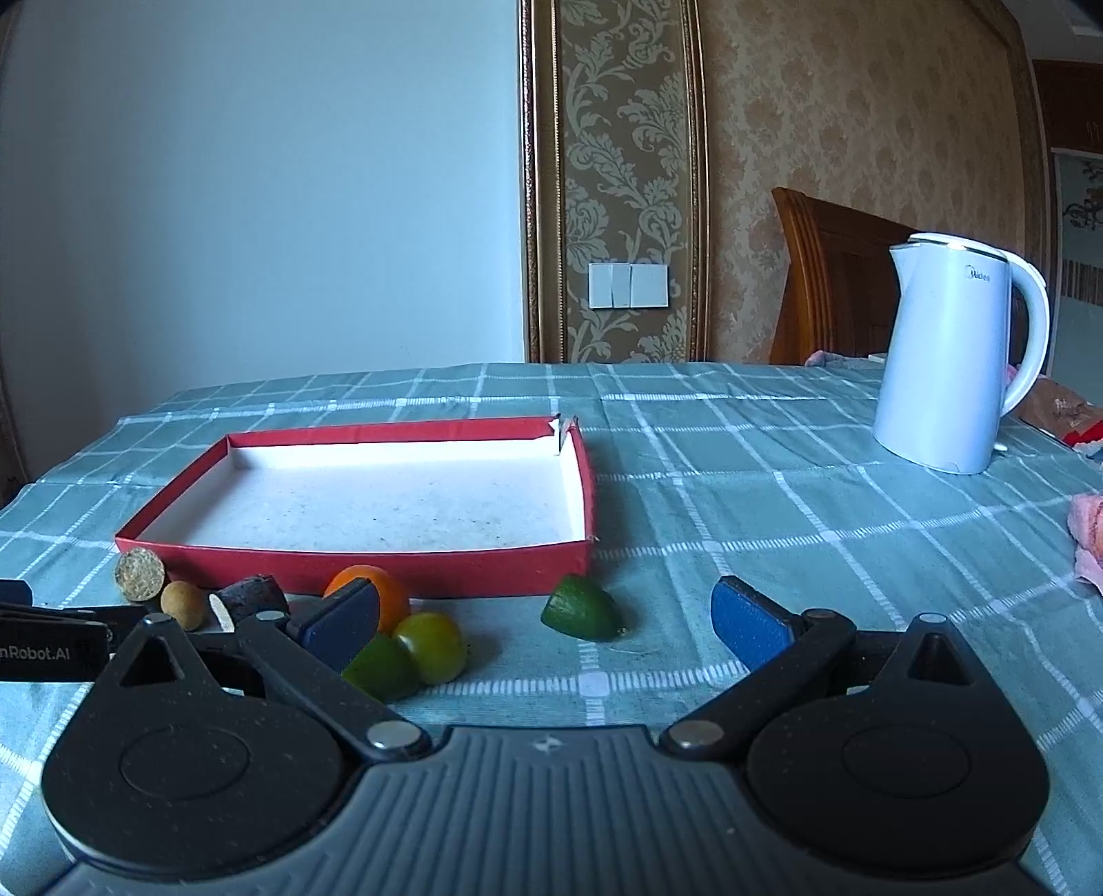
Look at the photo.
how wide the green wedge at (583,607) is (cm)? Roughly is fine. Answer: 4 centimeters
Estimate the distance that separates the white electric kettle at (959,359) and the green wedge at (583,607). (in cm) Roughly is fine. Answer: 43 centimeters
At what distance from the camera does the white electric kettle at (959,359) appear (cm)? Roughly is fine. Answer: 37 centimeters
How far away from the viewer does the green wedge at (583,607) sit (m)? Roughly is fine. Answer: 0.23 meters
